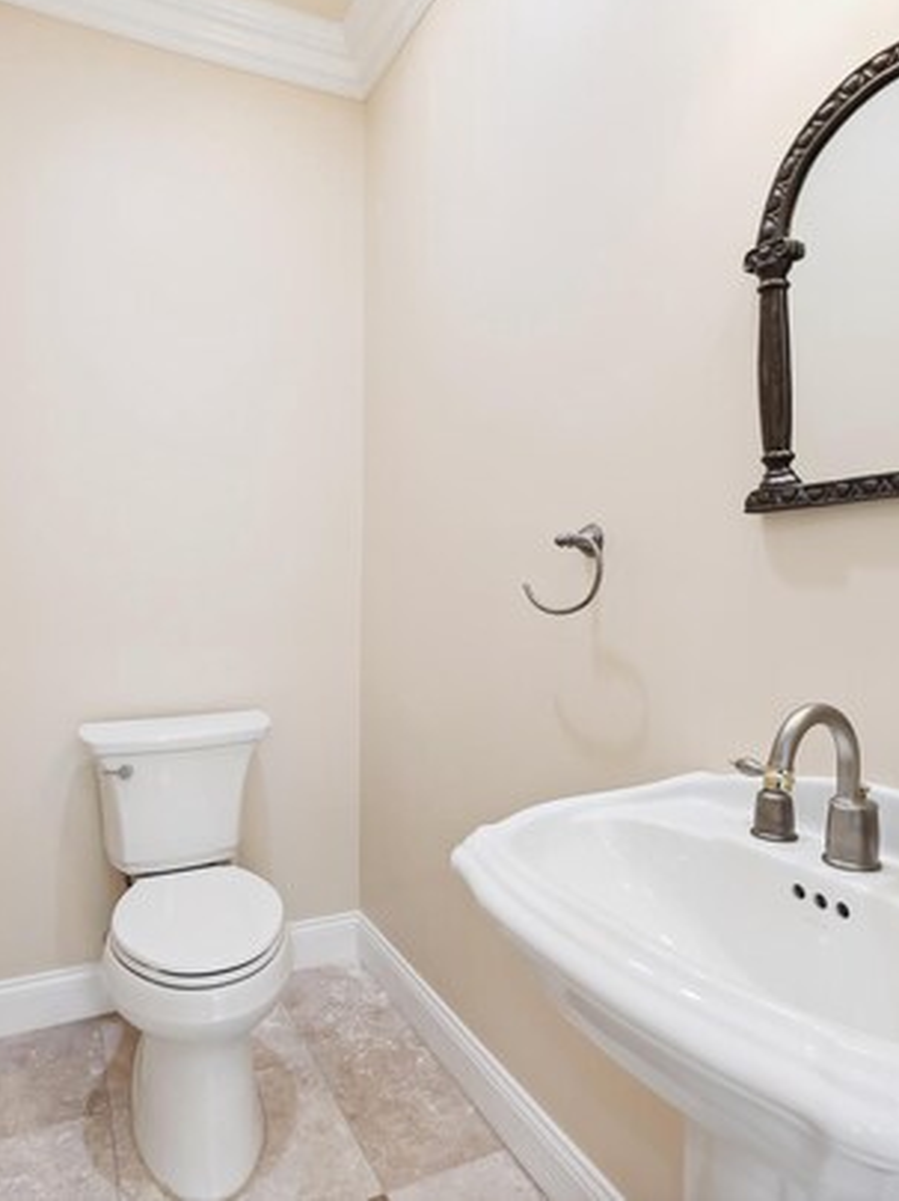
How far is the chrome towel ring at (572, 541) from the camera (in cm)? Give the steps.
Endpoints: (601, 527), (541, 613)
Real size ≈ 18.2 cm
Size in the image = sqrt((601 - 541)^2 + (613 - 527)^2) = 105 px
Focal length ≈ 780 px
Depth = focal length * real size / size in the image = 780 * 18.2 / 105 = 135.2 cm
